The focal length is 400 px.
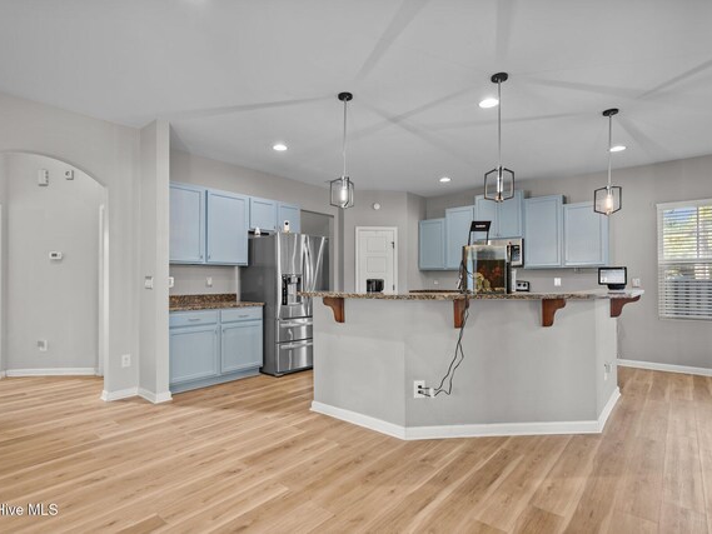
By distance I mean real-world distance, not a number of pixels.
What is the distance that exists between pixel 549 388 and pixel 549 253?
3106 millimetres

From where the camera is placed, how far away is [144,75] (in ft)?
9.70

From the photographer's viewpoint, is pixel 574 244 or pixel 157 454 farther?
pixel 574 244

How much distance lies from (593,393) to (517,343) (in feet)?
2.22

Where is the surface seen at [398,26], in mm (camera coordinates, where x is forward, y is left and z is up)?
(2384, -248, 1413)

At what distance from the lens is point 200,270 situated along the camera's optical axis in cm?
489

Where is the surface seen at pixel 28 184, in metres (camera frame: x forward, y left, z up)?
(4.74, 3.94, 0.99)

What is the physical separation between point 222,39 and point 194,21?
0.67 ft

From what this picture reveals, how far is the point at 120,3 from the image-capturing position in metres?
2.17

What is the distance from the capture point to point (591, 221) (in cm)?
539

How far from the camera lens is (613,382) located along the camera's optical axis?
3.85 m

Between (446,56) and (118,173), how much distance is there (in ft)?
10.5

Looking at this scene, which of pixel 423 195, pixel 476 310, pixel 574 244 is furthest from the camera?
pixel 423 195

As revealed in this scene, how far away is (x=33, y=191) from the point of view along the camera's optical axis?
15.6ft

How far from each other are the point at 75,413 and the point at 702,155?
23.7 feet

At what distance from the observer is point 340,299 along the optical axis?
3.23 m

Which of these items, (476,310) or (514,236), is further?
(514,236)

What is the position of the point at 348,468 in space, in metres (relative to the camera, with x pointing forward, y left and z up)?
(2.46, 0.05, -1.23)

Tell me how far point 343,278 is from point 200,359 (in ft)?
9.92

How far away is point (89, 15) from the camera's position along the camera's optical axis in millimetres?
2260

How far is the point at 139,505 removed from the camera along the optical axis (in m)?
2.04

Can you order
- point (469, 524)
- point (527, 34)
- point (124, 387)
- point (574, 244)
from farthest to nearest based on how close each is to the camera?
point (574, 244), point (124, 387), point (527, 34), point (469, 524)

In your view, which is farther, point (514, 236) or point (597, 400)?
point (514, 236)
